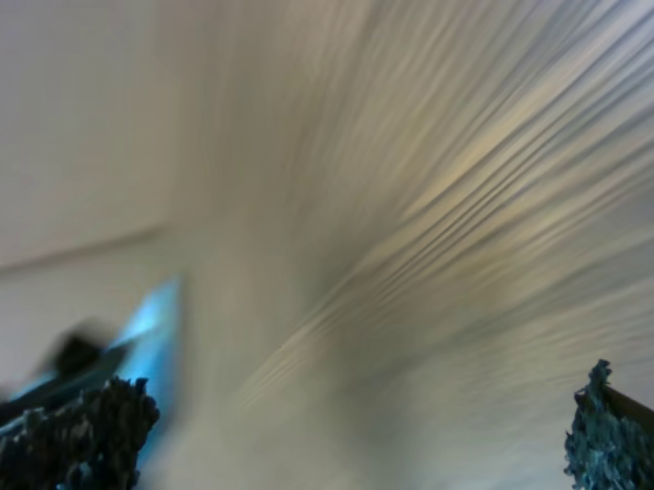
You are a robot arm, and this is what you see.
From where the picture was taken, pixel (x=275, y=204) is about 40.3 cm away.
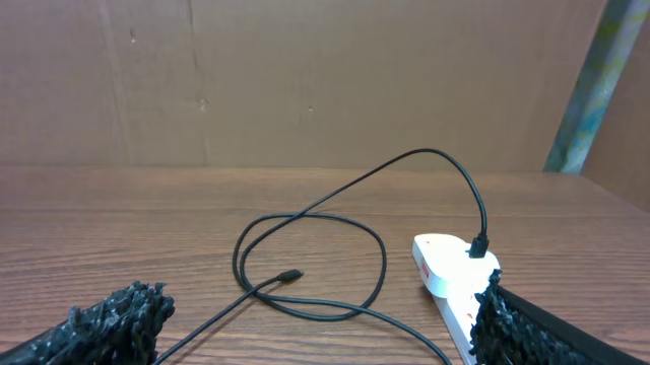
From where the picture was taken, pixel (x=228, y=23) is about 53.2 cm away.
